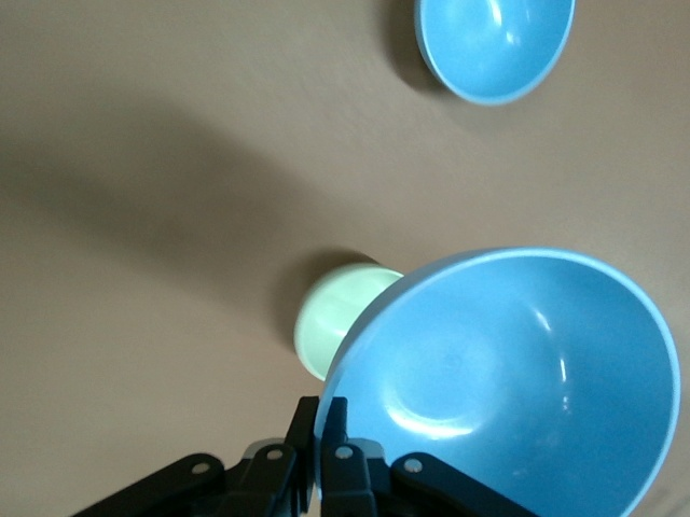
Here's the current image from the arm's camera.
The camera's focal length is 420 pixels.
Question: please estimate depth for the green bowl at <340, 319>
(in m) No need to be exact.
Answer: From where the picture was taken, the green bowl at <340, 319> is about 0.42 m away.

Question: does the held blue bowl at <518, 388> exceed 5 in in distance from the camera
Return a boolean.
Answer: True

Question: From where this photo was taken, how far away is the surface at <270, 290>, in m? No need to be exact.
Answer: The surface at <270, 290> lies at roughly 0.42 m from the camera.

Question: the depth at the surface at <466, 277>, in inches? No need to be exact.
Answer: The surface at <466, 277> is at a depth of 7 in.

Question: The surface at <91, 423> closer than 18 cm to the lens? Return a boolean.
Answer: False

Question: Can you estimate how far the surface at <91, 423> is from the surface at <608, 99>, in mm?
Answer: The direct distance between the surface at <608, 99> and the surface at <91, 423> works out to 640 mm.

